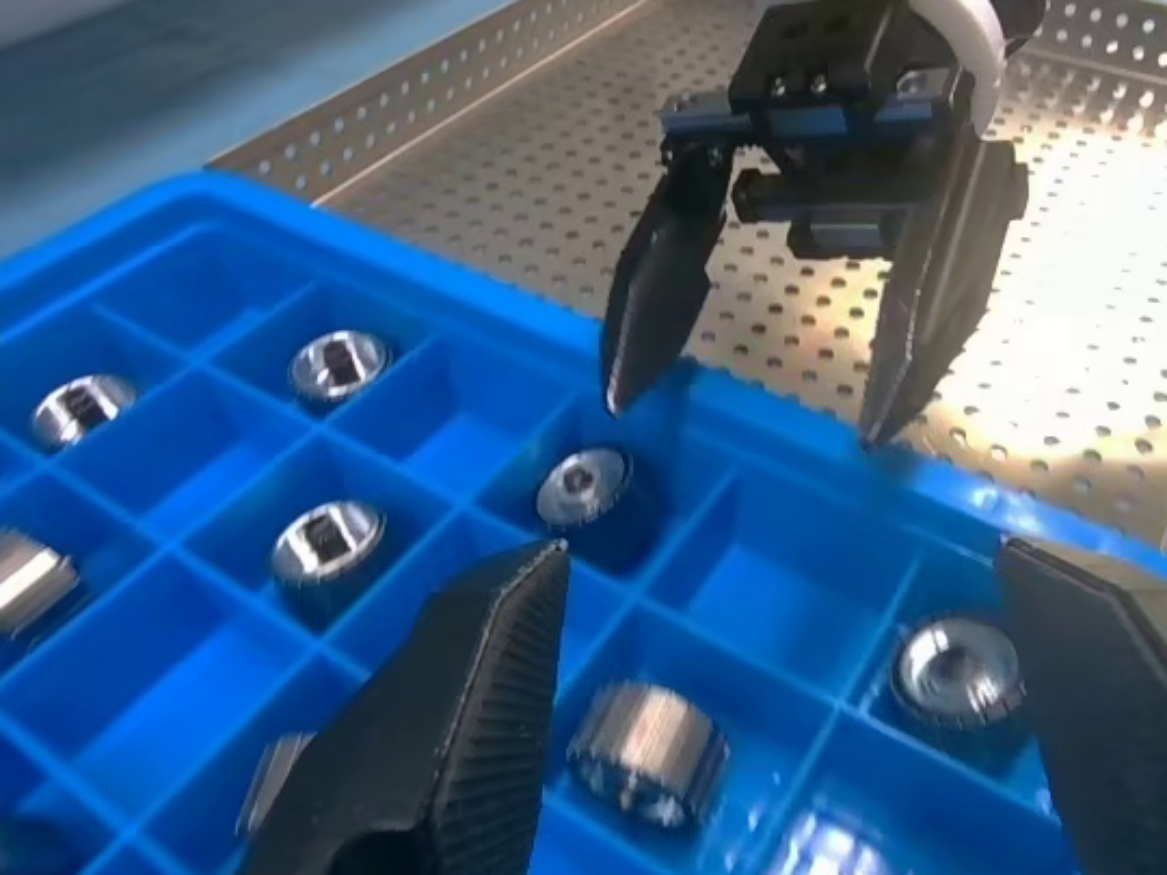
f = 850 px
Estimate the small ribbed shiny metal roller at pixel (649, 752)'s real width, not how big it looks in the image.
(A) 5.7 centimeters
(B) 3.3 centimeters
B
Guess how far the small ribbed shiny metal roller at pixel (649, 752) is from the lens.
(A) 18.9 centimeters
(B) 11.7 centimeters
A
